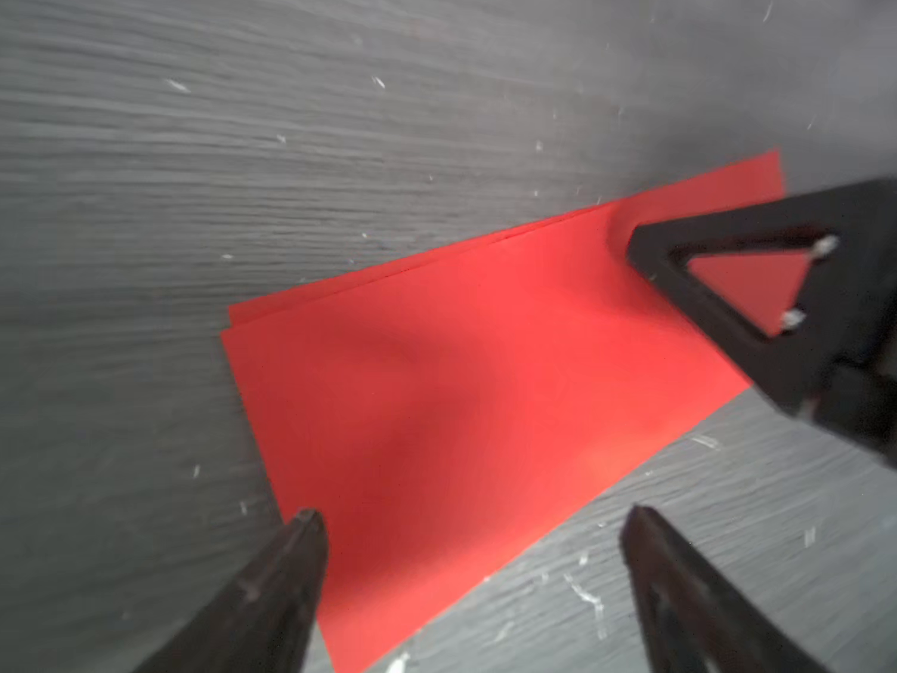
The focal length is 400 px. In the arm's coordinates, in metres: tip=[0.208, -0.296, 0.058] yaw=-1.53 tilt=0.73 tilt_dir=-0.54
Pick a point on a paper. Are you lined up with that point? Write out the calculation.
Paper: pixel (444, 395)
Where the gripper would land if lowered vertically: (409, 483)
Error right in the image: about 0.012 m
Error up in the image: about 0.027 m
Image right, in the arm's axes = (cos(yaw), sin(yaw)) = (cos(-1.53), sin(-1.53)) = (0.041, -0.999)
Image up, in the arm's axes = (-sin(yaw), cos(yaw)) = (0.999, 0.041)
Move = error right * image right + error up * image up = 0.012 * (0.041, -0.999) + 0.027 * (0.999, 0.041) = (0.027, -0.011) m
Target = tip + move = (0.208, -0.296) + (0.027, -0.011) = (0.235, -0.307) m
Length of the move = sqrt(0.027^2 + (-0.011)^2) = 0.029 m
Lined up (within 0.02 m)? 0.029 >= 0.02, so no
